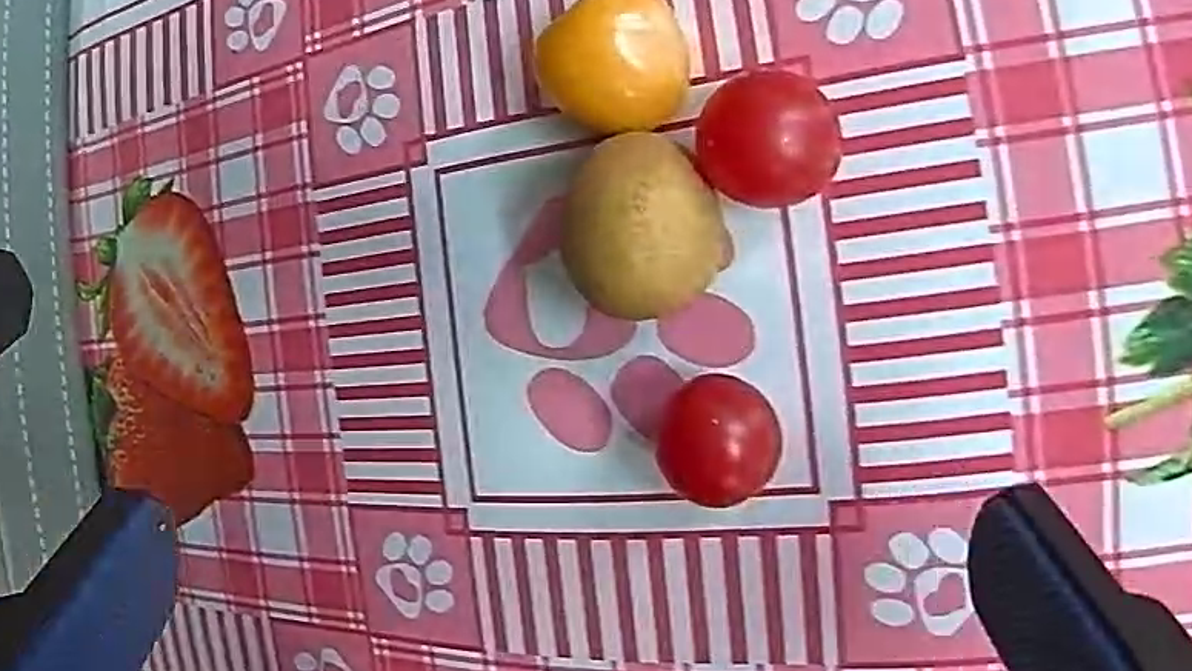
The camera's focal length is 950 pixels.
<question>If the photo were rotated 90 degrees clockwise, which would be further left: the kiwi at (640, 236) or the red cherry tomato at (768, 131)?</question>
<answer>the kiwi</answer>
<question>With pixel rows counted downward from the top edge, which has the smaller row number, the yellow tomato at (614, 56) or the kiwi?</question>
<answer>the yellow tomato</answer>
